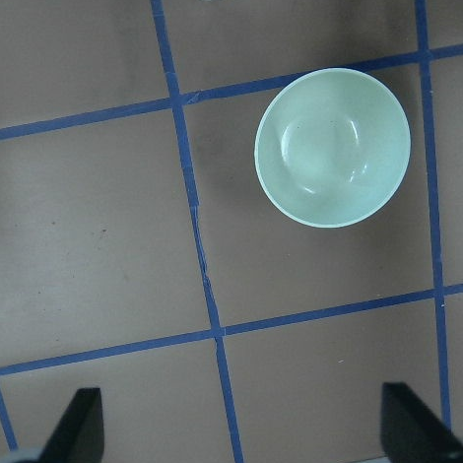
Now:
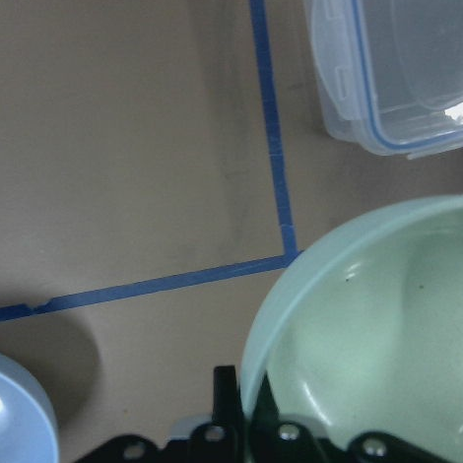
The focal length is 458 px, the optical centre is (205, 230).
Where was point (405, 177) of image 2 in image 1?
[264, 33]
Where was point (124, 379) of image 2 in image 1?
[52, 197]
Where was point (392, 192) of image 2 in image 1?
[254, 46]
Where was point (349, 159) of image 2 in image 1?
[216, 18]
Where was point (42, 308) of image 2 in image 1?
out of view
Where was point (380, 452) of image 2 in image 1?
on the gripper
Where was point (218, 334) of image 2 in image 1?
[122, 163]
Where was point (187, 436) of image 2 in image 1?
on the gripper
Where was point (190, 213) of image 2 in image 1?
[94, 62]
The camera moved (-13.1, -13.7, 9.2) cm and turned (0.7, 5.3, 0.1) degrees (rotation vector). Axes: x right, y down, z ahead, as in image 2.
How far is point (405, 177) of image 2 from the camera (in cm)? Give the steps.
Match in image 1: (264, 33)
Lens distortion: small
Without the rotation = (264, 33) rotated by (-0.7, -5.3, -0.1) degrees = (221, 41)
Disparity in x = 221 − 405 = -184 px
Pixels from centre = 221 − 205 = 16 px
Depth = (focal length × move right − pixels from centre × move ahead) ÷ disparity = (458 × (-13.1) − 16 × 9.2) ÷ (-184) = (-5999.8 − 147.2) ÷ (-184) = -6147 ÷ (-184) = 33.4 cm
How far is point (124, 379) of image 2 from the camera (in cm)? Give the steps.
Match in image 1: (52, 197)
Lens distortion: small
Without the rotation = (52, 197) rotated by (-0.7, -5.3, -0.1) degrees = (3, 202)
Disparity in y = 202 − 379 = -177 px
Pixels from centre = 202 − 230 = -28 px
Depth = (focal length × move down − pixels from centre × move ahead) ÷ disparity = (458 × (-13.7) − (-28) × 9.2) ÷ (-177) = (-6274.6 − (-257.6)) ÷ (-177) = -6017 ÷ (-177) = 34.0 cm
